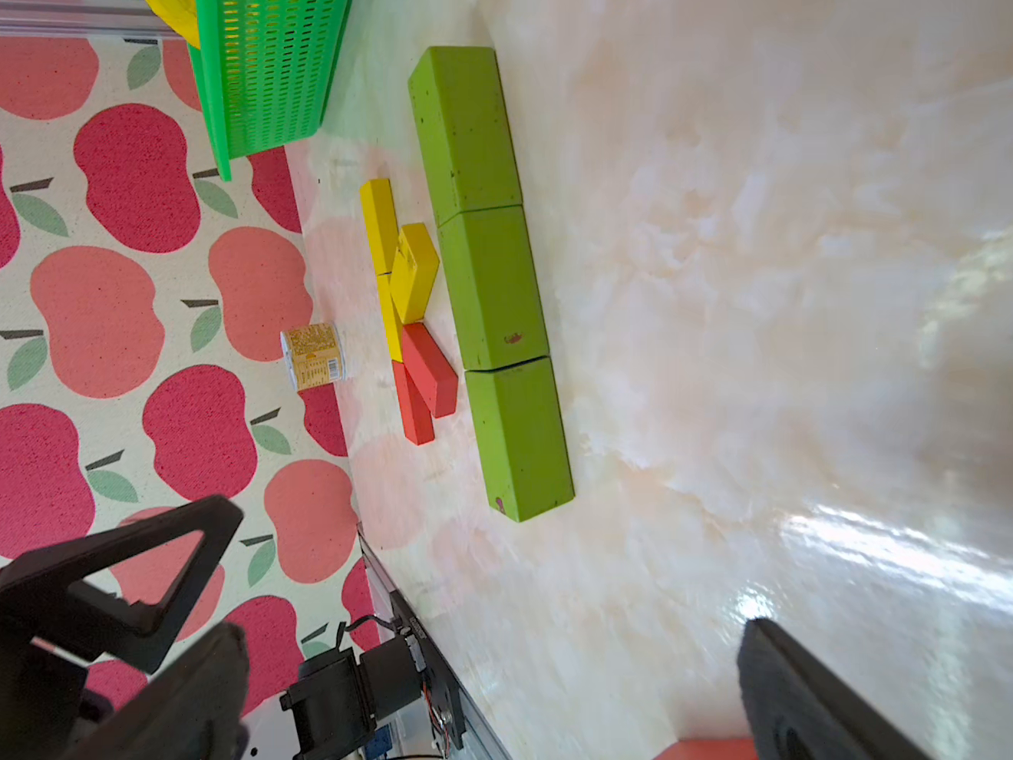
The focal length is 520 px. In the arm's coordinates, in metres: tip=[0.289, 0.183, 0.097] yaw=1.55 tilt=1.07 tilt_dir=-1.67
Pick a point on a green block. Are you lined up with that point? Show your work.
Green block: pixel (516, 401)
Where the gripper would land if lowered straight down: (792, 500)
Gap right in the image ≈ -0.102 m
Gap up in the image ≈ -0.014 m, ignoring height (the point only appears above the landing spot because of the viewpoint)
Image right, in the arm's axes = (cos(yaw), sin(yaw)) = (cos(1.55), sin(1.55)) = (0.021, 1.000)
Image up, in the arm's axes = (-sin(yaw), cos(yaw)) = (-1.000, 0.021)
Move = gap right × image right + gap up × image up = -0.102 × (0.021, 1.000) + (-0.014) × (-1.000, 0.021) = (0.012, -0.102) m
Target = tip + move = (0.289, 0.183) + (0.012, -0.102) = (0.301, 0.081) m
Length of the move = √(0.012² + (-0.102)²) = 0.103 m
Lined up (within 0.02 m)? 0.103 ≥ 0.02, so no
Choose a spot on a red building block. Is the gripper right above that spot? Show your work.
Red building block: pixel (424, 437)
Where the gripper would land if lowered straight down: (792, 500)
Gap right in the image ≈ -0.253 m
Gap up in the image ≈ -0.112 m, ignoring height (the point only appears above the landing spot because of the viewpoint)
Image right, in the arm's axes = (cos(yaw), sin(yaw)) = (cos(1.55), sin(1.55)) = (0.021, 1.000)
Image up, in the arm's axes = (-sin(yaw), cos(yaw)) = (-1.000, 0.021)
Move = gap right × image right + gap up × image up = -0.253 × (0.021, 1.000) + (-0.112) × (-1.000, 0.021) = (0.107, -0.255) m
Target = tip + move = (0.289, 0.183) + (0.107, -0.255) = (0.396, -0.072) m
Length of the move = √(0.107² + (-0.255)²) = 0.277 m
Lined up (within 0.02 m)? 0.277 ≥ 0.02, so no
